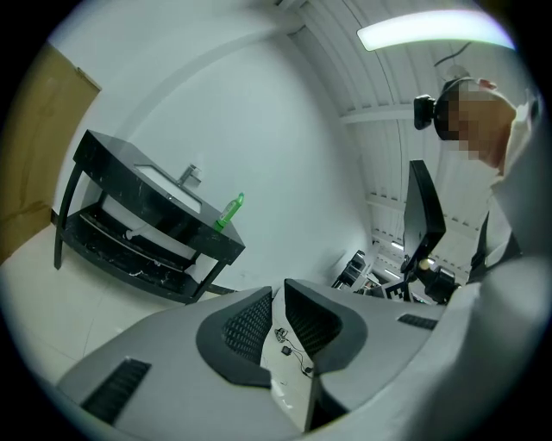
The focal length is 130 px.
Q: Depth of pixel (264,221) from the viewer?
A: Depth: 1.317 meters.
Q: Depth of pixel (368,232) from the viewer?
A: Depth: 3.187 meters.
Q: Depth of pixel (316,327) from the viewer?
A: Depth: 0.065 meters.
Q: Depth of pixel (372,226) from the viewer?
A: Depth: 3.300 meters.
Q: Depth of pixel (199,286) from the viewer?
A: Depth: 0.692 meters.
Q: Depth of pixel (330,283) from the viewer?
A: Depth: 2.847 meters.
